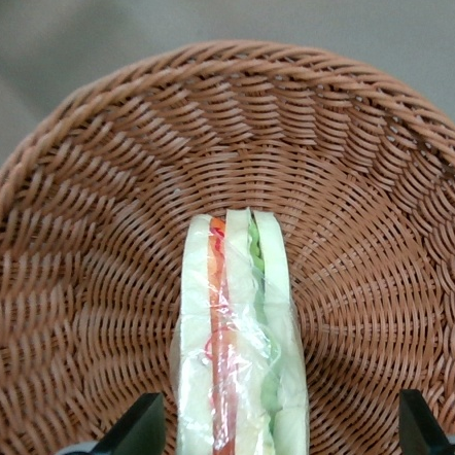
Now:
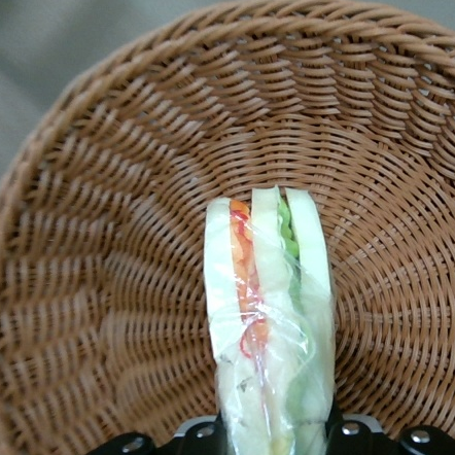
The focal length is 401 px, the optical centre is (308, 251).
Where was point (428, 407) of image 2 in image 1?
[371, 410]
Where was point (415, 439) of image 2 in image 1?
on the gripper
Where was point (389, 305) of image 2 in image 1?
[345, 319]
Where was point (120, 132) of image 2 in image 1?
[113, 142]
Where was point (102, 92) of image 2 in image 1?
[101, 106]
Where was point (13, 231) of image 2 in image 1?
[1, 226]
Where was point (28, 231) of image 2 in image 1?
[14, 227]
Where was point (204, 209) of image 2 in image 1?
[185, 220]
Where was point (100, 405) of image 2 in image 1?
[68, 394]
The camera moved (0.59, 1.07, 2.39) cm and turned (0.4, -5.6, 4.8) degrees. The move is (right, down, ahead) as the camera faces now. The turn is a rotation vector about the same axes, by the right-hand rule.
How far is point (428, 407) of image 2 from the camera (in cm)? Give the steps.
Same point in image 1: (371, 410)
Lens distortion: small
Corrected for the turn = (371, 410) rotated by (-0.4, 5.6, -4.8) degrees = (426, 409)
Parallax in x = 426 − 428 = -2 px, too small to triangulate
Depth ≈ 20.7 cm
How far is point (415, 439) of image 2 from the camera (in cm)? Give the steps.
Same point in image 1: it moves with the camera, so can't triangulate
Depth ≈ 10.7 cm
